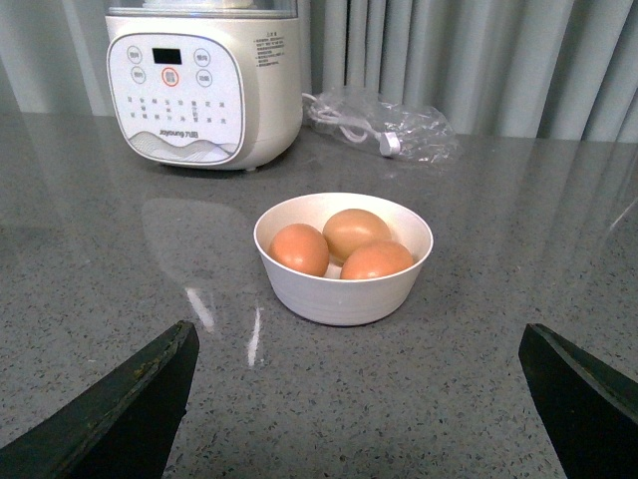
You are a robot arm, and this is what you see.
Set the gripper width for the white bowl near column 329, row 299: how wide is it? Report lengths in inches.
4.0 in
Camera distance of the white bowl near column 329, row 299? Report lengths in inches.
9.0 in
